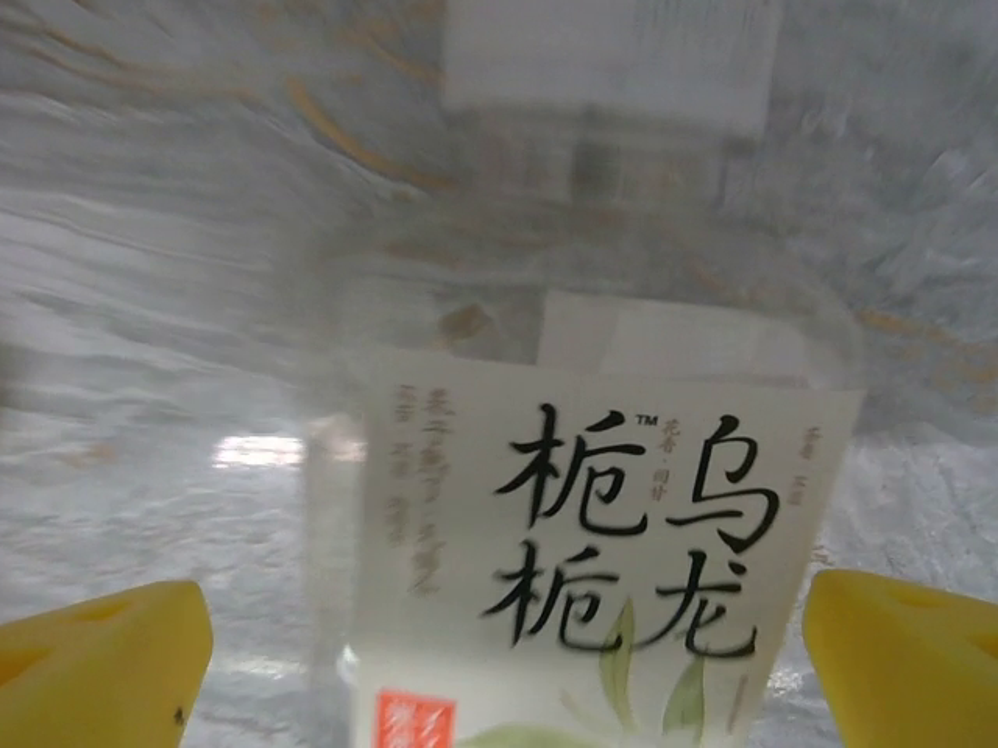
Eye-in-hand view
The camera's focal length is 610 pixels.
Prompt: Printing this photo line by line beginning at the top, would the label at pixel (608,515) start printing later than the white cap at pixel (608,63)?
Response: yes

Prompt: Treated as a south-up map, would the white cap at pixel (608,63) lie to the north of the label at pixel (608,515)?
Response: no

